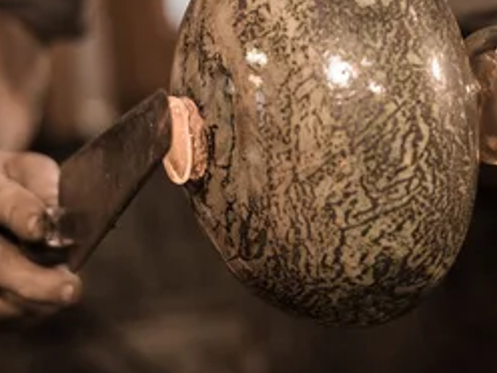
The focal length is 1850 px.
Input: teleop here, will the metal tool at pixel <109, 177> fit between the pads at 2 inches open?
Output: yep
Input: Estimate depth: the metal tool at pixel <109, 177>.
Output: 1.012 meters
